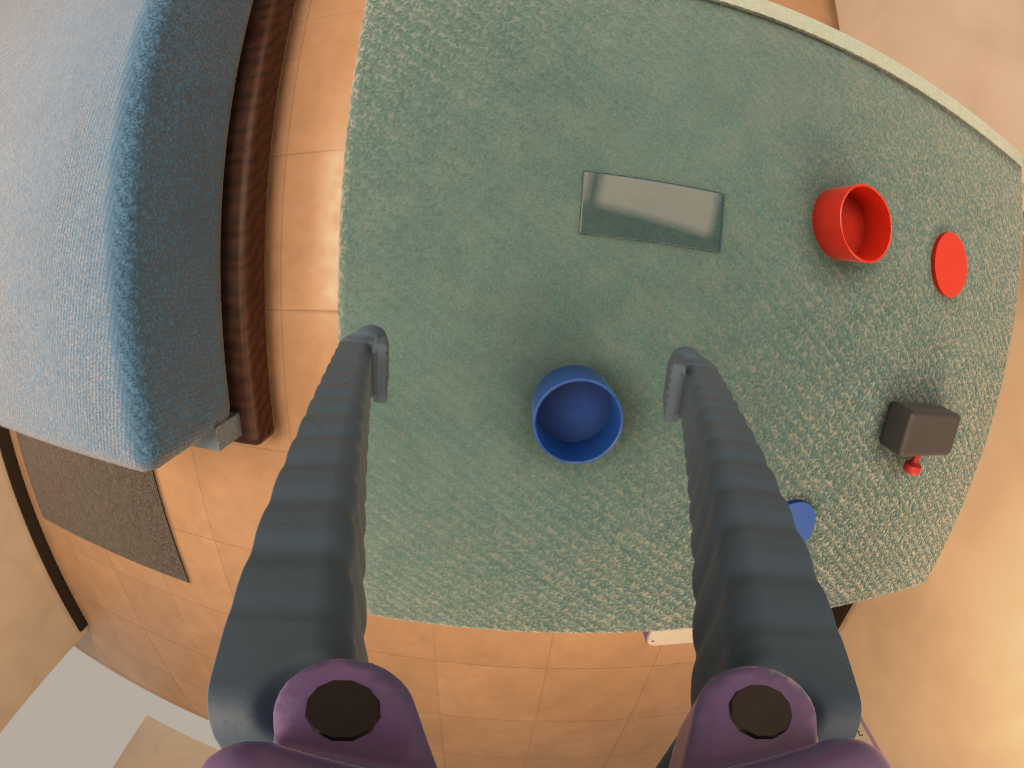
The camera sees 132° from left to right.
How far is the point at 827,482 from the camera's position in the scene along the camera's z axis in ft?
1.478

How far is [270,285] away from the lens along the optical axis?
1.126 metres

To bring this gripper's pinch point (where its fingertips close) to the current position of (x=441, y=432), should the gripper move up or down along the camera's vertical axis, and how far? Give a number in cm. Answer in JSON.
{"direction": "down", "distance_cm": 6.0}

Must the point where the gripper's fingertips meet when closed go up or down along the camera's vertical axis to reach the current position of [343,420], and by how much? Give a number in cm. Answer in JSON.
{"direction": "down", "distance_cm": 2.4}

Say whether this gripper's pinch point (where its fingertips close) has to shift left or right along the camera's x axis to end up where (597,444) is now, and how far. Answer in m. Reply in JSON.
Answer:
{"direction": "right", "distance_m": 0.070}

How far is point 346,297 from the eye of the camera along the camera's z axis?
40.2cm

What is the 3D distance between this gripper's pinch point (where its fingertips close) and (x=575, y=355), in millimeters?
122

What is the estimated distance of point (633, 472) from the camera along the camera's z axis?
1.467 ft

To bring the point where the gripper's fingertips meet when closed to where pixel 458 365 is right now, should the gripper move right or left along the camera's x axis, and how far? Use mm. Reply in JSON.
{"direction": "left", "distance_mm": 62}

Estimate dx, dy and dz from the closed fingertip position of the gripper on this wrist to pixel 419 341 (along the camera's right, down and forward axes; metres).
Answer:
(-0.099, -0.029, 0.110)

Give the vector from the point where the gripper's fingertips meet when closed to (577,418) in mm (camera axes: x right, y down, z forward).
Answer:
(53, 45, 125)

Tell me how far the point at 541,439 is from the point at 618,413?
0.074 metres

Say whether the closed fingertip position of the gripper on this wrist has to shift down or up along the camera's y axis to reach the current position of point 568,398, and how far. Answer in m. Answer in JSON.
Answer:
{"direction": "down", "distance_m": 0.025}

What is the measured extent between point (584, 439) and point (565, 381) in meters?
0.089

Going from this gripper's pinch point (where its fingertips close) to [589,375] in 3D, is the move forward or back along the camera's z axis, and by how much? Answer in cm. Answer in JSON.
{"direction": "forward", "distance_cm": 8.2}

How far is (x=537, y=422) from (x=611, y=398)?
0.246 ft

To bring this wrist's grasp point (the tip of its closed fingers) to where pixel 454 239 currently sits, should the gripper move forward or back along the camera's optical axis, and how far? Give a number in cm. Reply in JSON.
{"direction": "forward", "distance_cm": 8.3}

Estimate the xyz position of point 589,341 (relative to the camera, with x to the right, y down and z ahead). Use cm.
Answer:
(7.3, -4.0, 41.0)

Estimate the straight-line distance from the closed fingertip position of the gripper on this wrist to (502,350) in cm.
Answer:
11.5

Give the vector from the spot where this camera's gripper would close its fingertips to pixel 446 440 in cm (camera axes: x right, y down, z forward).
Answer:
(-7.7, 6.8, 13.8)
